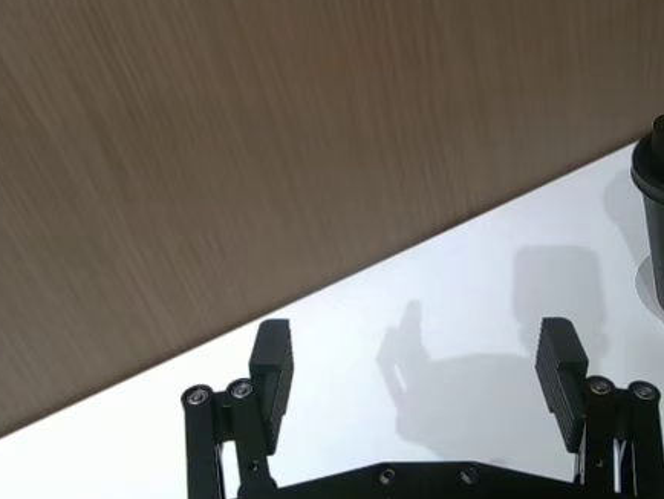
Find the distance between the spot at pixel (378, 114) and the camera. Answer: Roughly 385 millimeters.
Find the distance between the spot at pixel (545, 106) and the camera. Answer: Roughly 431 millimeters.
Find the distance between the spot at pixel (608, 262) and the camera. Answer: Roughly 359 millimeters.
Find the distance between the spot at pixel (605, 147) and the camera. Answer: Roughly 472 millimeters.
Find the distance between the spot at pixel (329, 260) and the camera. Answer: Roughly 420 millimeters.
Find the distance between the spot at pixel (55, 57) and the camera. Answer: Roughly 308 millimeters.
